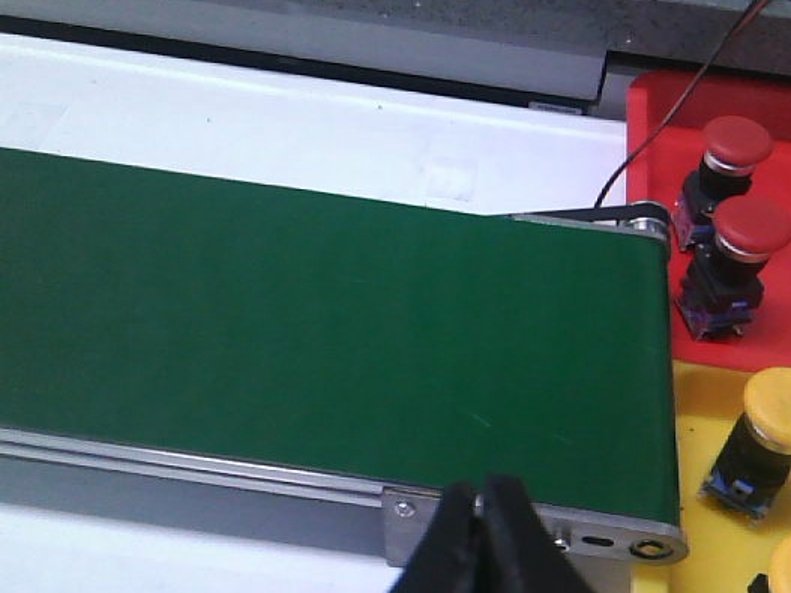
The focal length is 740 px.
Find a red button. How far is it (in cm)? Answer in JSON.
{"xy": [739, 140], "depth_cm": 40.1}
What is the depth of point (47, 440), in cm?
27.5
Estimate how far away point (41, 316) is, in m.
0.308
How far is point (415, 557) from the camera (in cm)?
8.9
